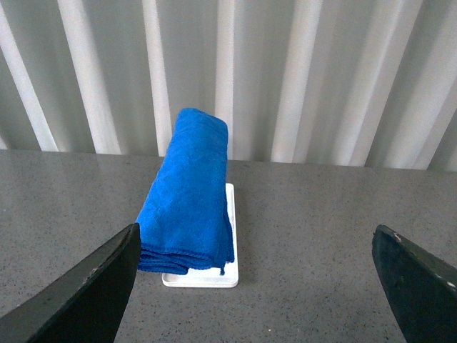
> gripper to the towel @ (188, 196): go left or go right?
left
> For the fingers to point straight at the white tray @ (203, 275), how much horizontal and vertical travel is needed?
left by 1.7 inches, down by 10.2 inches
> How deep is the towel relative to the fingertips, in the gripper's pointing direction?
8.0 inches
> Looking down the gripper's axis, how far ahead of the tips is the white tray?
8.1 inches
